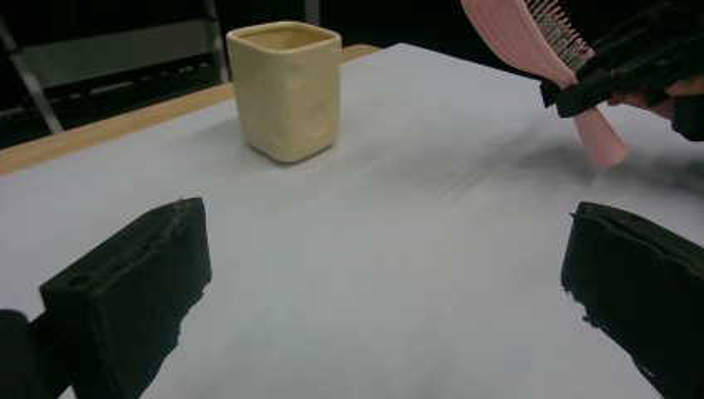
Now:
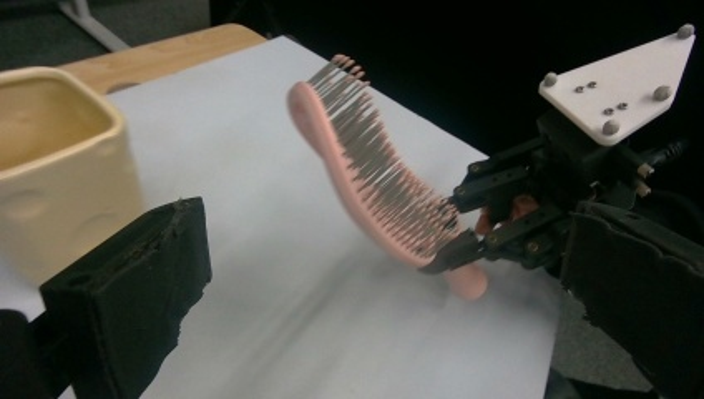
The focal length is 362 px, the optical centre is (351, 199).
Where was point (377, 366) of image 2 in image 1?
[538, 215]
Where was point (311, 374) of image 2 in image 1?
[481, 216]
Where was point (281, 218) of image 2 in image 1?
[431, 135]
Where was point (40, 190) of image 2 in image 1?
[302, 67]
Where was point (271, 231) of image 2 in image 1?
[425, 142]
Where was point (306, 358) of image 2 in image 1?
[474, 207]
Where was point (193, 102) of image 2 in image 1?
[347, 80]
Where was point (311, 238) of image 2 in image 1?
[458, 145]
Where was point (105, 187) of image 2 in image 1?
[327, 80]
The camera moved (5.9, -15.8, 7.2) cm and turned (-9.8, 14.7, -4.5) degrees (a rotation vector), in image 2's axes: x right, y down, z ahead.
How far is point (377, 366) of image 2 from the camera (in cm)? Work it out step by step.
Same point in image 1: (538, 215)
Lens distortion: small
Without the rotation = (538, 215) rotated by (9.8, -14.7, 4.5) degrees = (433, 164)
Shift in y = 164 − 366 = -202 px
Pixels from centre = 164 − 199 = -35 px
Depth = (focal length × move down − pixels from centre × move ahead) ÷ shift = (362 × (-15.8) − (-35) × 7.2) ÷ (-202) = (-5719.6 − (-252)) ÷ (-202) = -5467.6 ÷ (-202) = 27.1 cm
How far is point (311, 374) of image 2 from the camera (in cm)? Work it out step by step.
Same point in image 1: (481, 216)
Lens distortion: small
Without the rotation = (481, 216) rotated by (9.8, -14.7, 4.5) degrees = (384, 160)
Shift in y = 160 − 374 = -214 px
Pixels from centre = 160 − 199 = -39 px
Depth = (focal length × move down − pixels from centre × move ahead) ÷ shift = (362 × (-15.8) − (-39) × 7.2) ÷ (-214) = (-5719.6 − (-280.8)) ÷ (-214) = -5438.8 ÷ (-214) = 25.4 cm
